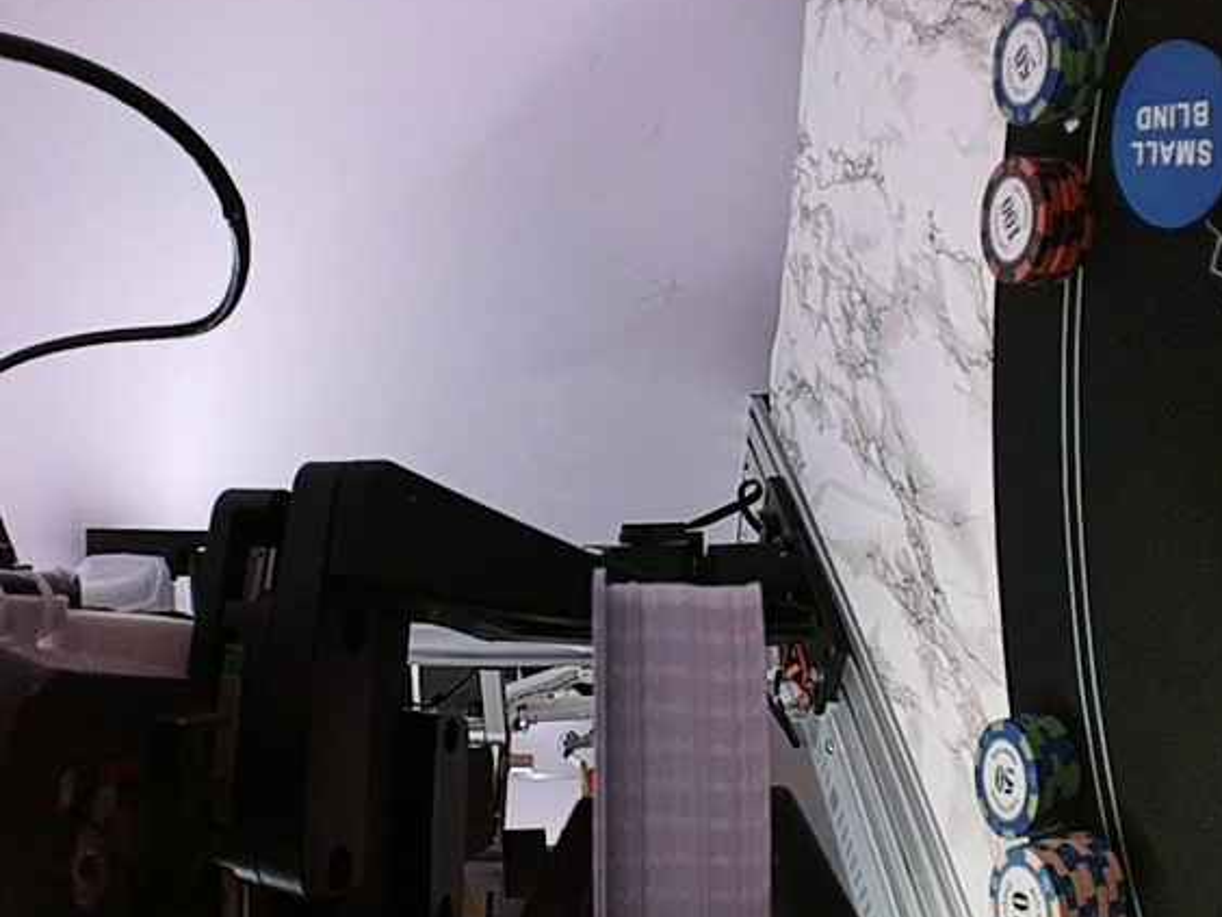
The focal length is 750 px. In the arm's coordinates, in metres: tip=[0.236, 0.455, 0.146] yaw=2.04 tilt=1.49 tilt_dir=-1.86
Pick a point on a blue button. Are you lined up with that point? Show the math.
Blue button: pixel (1177, 126)
Spot straight below the gripper: (683, 825)
Gap right in the image ≈ 0.003 m
Gap up in the image ≈ 0.137 m
Image right, in the arm's axes = (cos(yaw), sin(yaw)) = (cos(2.04), sin(2.04)) = (-0.452, 0.892)
Image up, in the arm's axes = (-sin(yaw), cos(yaw)) = (-0.892, -0.452)
Move = gap right × image right + gap up × image up = 0.003 × (-0.452, 0.892) + 0.137 × (-0.892, -0.452) = (-0.124, -0.059) m
Goal = tip + move = (0.236, 0.455) + (-0.124, -0.059) = (0.112, 0.396) m
Length of the move = √((-0.124)² + (-0.059)²) = 0.137 m
Lined up (within 0.02 m)? 0.137 ≥ 0.02, so no
